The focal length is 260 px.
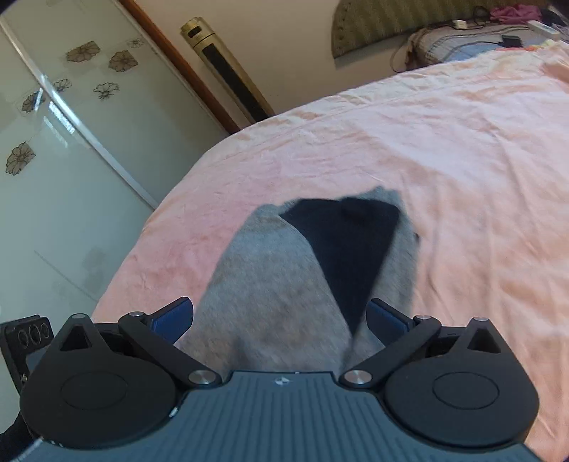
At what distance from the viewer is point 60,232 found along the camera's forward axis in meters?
0.655

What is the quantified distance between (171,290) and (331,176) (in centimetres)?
29.3

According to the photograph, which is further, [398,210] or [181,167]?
[181,167]

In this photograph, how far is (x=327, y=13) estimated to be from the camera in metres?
0.866

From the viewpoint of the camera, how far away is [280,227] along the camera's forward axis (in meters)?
0.305

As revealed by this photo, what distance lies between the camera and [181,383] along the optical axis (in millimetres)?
56

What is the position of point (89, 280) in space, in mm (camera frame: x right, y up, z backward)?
(-656, -145, -723)

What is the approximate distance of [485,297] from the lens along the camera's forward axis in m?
0.141

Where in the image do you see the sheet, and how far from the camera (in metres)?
[462,160], 0.231 metres

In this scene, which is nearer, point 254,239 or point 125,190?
point 254,239

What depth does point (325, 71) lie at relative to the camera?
3.642 ft

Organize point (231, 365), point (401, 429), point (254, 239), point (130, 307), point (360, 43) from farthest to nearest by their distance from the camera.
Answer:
point (360, 43) → point (130, 307) → point (254, 239) → point (231, 365) → point (401, 429)

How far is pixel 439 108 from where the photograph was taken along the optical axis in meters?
0.310

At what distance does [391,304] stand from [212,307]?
16.6 centimetres

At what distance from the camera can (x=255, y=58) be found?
113.5 cm

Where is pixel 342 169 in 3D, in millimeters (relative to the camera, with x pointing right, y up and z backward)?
(84, 94, -348)

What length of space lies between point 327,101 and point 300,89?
79.3cm

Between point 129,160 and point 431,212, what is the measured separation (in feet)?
3.625
